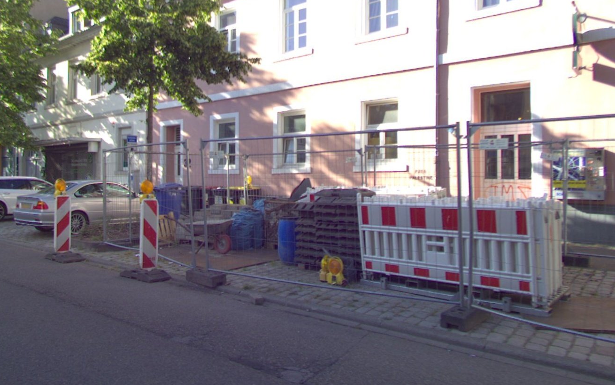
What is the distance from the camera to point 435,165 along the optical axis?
12.1m

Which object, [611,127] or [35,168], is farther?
[35,168]

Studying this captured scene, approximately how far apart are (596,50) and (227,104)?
1051 cm

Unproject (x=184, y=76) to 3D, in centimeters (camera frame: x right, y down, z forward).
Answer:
(-278, -252, 1018)

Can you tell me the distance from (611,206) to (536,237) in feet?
20.5

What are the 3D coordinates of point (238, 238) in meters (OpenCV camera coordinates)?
(-1.37, 0.88, 9.14)

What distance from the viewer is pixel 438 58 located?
12.0 m

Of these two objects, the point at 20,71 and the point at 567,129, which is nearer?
the point at 567,129

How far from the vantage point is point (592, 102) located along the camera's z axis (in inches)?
407

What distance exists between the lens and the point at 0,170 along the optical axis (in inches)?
1105

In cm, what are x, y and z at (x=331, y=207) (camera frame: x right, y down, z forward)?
(34, 22, 713)

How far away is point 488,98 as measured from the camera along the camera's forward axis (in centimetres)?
1200

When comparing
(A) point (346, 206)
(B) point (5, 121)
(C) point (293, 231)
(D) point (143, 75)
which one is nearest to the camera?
(A) point (346, 206)

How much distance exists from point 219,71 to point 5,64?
17767 mm

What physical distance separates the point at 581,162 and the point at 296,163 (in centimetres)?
746

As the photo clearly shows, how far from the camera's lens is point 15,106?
19024mm

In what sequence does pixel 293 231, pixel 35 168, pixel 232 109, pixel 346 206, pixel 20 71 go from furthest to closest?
pixel 35 168 > pixel 20 71 > pixel 232 109 > pixel 293 231 > pixel 346 206

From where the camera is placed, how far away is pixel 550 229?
5185 millimetres

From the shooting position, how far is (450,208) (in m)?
5.74

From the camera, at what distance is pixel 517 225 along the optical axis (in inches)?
210

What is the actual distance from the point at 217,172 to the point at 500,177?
9.03 m

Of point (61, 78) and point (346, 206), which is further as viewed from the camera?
point (61, 78)

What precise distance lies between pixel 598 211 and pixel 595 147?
126 cm
